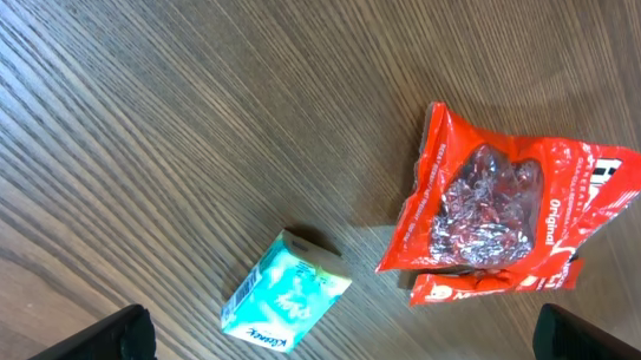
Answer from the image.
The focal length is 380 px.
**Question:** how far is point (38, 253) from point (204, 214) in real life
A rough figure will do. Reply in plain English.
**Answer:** About 9 cm apart.

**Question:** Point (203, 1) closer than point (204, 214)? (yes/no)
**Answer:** yes

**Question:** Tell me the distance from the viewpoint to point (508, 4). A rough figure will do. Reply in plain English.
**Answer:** 21 cm from the camera.

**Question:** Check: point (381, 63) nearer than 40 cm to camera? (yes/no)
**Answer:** yes

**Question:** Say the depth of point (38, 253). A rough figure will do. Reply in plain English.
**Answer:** The camera is 22 cm from point (38, 253).

